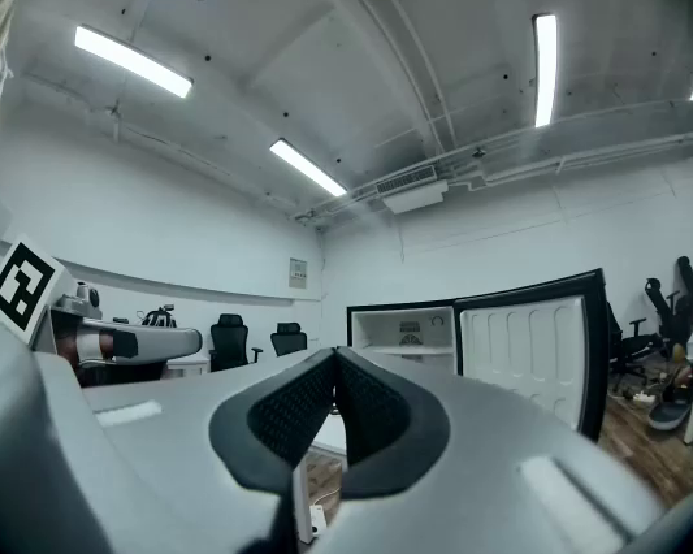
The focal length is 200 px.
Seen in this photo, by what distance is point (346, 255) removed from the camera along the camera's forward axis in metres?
3.988

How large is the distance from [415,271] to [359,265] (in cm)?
109.6

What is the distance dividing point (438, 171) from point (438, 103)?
3.181ft

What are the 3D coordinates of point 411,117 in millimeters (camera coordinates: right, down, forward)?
(815, -1911, 1880)

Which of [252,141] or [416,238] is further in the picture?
[416,238]

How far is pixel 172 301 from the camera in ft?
6.416

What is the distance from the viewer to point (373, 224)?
3683 mm

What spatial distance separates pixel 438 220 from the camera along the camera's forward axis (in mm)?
2979

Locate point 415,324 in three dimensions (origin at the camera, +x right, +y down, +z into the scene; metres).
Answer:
(0.309, 0.217, 0.862)

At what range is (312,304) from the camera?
13.148ft

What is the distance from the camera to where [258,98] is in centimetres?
155.3

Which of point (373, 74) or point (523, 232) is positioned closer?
point (373, 74)

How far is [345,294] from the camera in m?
3.899

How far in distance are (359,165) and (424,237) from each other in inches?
62.70

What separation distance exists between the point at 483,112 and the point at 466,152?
2.053 feet

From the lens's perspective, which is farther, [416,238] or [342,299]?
[342,299]

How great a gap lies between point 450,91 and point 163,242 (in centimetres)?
398.7

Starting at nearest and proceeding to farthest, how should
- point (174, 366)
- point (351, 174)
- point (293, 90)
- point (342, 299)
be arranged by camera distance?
point (174, 366)
point (293, 90)
point (351, 174)
point (342, 299)

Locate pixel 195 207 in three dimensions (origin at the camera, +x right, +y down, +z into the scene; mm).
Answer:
(-2099, -922, 2203)

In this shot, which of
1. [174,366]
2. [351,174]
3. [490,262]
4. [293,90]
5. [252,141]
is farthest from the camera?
[351,174]

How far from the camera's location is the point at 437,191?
2.604 meters

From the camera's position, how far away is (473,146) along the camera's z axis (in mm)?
1821

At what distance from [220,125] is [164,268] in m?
1.902
